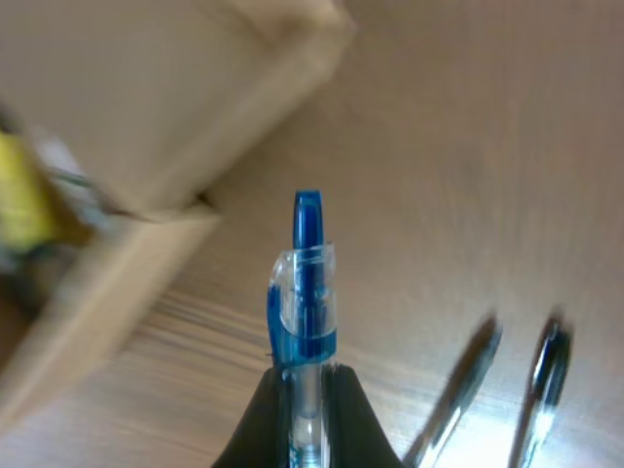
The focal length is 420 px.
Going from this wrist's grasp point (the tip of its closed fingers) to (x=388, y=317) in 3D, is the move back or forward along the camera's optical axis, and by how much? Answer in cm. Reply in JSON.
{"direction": "forward", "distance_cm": 17.1}

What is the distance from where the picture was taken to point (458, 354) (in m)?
0.27

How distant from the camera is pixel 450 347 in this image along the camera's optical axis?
26.5cm

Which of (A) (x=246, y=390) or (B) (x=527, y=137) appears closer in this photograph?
(B) (x=527, y=137)

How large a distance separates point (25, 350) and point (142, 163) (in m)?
0.16

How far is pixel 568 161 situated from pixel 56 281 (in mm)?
325

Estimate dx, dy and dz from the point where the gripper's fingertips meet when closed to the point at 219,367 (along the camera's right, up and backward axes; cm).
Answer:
(-6.2, -5.4, -18.6)

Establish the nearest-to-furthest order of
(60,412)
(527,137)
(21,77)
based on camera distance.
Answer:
(527,137) < (21,77) < (60,412)

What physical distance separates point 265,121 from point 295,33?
0.06 m

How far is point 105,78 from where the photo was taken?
0.874 feet

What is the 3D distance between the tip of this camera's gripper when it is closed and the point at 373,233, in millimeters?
174

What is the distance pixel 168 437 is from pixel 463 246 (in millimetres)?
235

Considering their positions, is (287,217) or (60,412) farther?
(60,412)

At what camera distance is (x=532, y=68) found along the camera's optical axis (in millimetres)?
243

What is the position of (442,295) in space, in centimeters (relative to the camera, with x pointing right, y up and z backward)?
(8.1, -3.8, -26.2)

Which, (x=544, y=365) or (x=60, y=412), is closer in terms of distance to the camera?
(x=544, y=365)

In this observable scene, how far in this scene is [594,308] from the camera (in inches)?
10.01

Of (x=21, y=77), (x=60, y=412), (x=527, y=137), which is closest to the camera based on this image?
(x=527, y=137)

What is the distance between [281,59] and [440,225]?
14.0 centimetres

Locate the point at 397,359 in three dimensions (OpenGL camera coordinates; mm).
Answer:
(54, -80, -269)

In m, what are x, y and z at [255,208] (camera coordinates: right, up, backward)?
(-0.036, 0.016, -0.267)

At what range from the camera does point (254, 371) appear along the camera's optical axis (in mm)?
279

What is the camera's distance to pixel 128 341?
0.933 feet

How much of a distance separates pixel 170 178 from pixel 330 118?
0.11 metres

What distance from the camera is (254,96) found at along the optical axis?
0.850 feet

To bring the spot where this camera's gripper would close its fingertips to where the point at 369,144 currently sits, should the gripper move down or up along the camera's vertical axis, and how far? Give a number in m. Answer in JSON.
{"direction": "up", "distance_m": 0.089}

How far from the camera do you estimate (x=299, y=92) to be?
10.09 inches
